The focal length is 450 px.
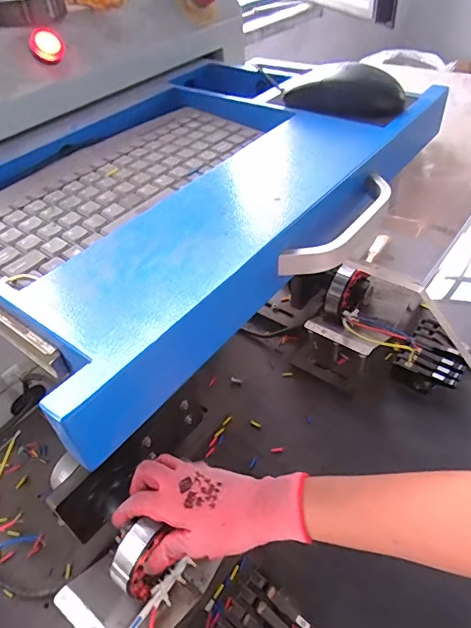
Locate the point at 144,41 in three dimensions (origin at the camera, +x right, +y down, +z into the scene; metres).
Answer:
(-0.103, -0.310, 0.513)

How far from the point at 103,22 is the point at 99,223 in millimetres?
280

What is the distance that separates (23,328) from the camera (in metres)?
0.26

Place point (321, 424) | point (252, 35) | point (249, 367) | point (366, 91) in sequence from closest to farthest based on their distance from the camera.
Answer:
point (366, 91) < point (321, 424) < point (249, 367) < point (252, 35)

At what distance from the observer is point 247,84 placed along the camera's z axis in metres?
0.54

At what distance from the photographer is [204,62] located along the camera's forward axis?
0.57 metres

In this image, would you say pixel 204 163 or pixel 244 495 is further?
pixel 204 163

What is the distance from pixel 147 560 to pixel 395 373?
0.41 meters

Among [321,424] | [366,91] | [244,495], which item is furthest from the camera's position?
[321,424]

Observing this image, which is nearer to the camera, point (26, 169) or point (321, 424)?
point (26, 169)

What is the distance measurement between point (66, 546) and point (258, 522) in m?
0.28

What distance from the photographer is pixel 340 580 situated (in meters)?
0.47

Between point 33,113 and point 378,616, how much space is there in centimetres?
59.9

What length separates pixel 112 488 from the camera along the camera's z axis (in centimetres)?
46.3

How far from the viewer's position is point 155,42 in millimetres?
524

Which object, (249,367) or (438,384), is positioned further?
(249,367)

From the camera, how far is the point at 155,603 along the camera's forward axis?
420 millimetres

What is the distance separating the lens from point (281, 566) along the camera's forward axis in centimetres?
48.2

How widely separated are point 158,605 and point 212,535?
4.64 inches

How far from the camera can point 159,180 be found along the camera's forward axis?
0.40 m

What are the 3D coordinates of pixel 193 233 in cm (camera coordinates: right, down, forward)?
(-2.8, -5.3, 29.9)

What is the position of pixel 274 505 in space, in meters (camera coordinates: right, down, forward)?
(0.031, 0.155, 0.366)

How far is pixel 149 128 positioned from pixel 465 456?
535mm
